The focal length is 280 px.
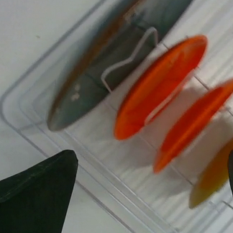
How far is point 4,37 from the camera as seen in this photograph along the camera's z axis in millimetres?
387

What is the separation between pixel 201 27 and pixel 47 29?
0.207 m

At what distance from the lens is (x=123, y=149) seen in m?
0.387

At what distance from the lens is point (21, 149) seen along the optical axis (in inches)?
15.31

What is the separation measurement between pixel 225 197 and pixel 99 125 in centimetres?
20.9

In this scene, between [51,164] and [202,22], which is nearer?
[51,164]

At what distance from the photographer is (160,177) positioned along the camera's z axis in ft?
1.274

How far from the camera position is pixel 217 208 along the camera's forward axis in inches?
15.31

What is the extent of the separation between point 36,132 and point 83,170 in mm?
78

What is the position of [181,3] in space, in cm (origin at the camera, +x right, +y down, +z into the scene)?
(6.3, -10.9, 26.8)

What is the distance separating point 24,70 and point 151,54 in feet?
0.550

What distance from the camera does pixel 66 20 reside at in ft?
1.266

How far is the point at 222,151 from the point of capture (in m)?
0.280

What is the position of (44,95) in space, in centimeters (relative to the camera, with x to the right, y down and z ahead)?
(-9.3, -2.7, 38.7)

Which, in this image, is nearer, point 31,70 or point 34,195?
point 34,195

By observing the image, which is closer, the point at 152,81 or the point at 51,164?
the point at 51,164

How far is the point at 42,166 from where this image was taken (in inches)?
4.77
